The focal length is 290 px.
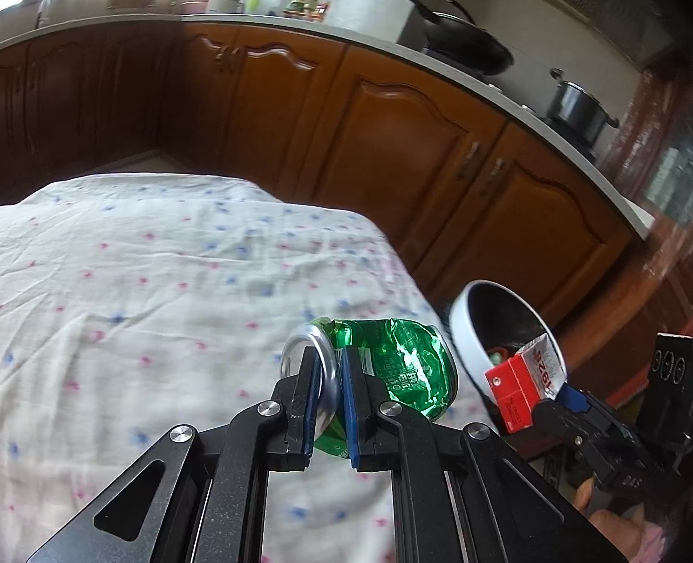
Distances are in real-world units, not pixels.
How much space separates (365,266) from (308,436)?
9.71 inches

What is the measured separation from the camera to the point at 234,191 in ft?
1.365

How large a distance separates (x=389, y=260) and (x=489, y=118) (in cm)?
46.6

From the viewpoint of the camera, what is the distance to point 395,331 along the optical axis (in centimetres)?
13.9

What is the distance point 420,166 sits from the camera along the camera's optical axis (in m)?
0.647

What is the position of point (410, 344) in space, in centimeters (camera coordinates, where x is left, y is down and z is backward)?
(-3.1, 3.1, -13.5)

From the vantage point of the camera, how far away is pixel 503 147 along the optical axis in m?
0.528

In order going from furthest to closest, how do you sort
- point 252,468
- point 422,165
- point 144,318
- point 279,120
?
point 279,120
point 422,165
point 144,318
point 252,468

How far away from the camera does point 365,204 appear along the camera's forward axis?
0.769 m

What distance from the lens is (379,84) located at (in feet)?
1.908

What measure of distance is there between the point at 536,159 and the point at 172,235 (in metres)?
0.691

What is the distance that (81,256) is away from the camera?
173 millimetres

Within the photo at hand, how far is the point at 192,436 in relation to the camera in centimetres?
6.2

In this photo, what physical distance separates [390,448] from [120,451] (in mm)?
157

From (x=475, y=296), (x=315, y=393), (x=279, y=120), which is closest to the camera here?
(x=315, y=393)

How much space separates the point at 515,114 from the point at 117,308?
71.8cm

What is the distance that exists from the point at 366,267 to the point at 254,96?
2.557 feet

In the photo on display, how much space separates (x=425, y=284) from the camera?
0.802 m

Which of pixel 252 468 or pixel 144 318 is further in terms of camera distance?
pixel 144 318

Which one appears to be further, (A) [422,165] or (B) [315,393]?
(A) [422,165]

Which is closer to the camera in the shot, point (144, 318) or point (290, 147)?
point (144, 318)

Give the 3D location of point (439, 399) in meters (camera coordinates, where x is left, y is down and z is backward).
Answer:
(-0.044, 0.055, -0.122)

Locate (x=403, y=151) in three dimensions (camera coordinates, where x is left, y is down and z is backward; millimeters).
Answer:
(-144, -319, -646)
